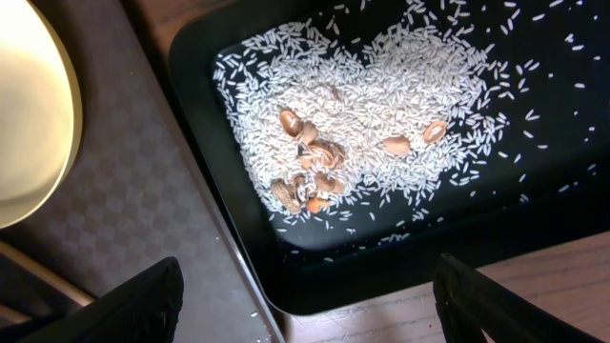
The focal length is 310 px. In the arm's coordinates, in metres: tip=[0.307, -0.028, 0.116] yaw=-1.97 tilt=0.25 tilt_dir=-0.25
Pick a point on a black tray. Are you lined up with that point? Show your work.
Black tray: at (494, 228)
Where the gripper would land: (309, 188)
Gap right in the picture: about 0.127 m
Gap up in the picture: about -0.026 m
Picture right, in the arm's axes = (cos(yaw), sin(yaw)) = (cos(-1.97), sin(-1.97)) = (-0.389, -0.921)
Picture up, in the arm's axes = (-sin(yaw), cos(yaw)) = (0.921, -0.389)
Move = gap right * picture right + gap up * picture up = 0.127 * (-0.389, -0.921) + (-0.026) * (0.921, -0.389) = (-0.073, -0.107) m
Goal = tip + move = (0.307, -0.028) + (-0.073, -0.107) = (0.234, -0.135) m
Distance to move = sqrt((-0.073)^2 + (-0.107)^2) = 0.130 m
Lined up (within 0.02 m)? 0.130 >= 0.02, so no
